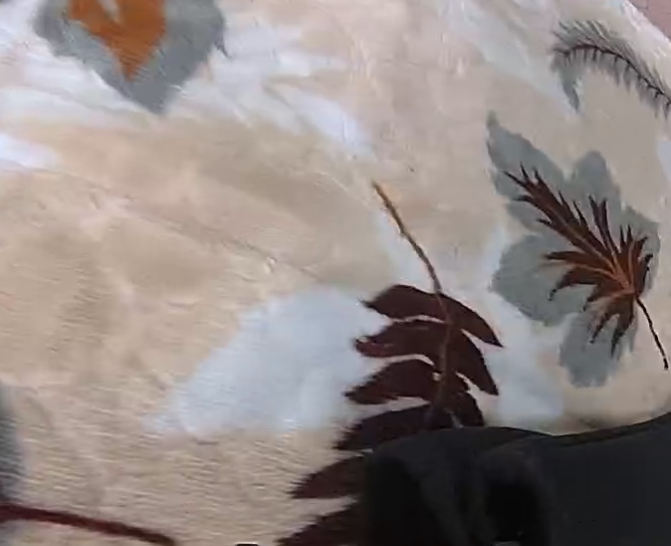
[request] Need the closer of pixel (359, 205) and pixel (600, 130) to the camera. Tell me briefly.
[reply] Should be pixel (359, 205).
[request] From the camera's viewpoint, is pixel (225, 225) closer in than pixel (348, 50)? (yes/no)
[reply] Yes
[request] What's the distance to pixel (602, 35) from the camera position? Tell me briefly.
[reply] Roughly 0.382 meters.
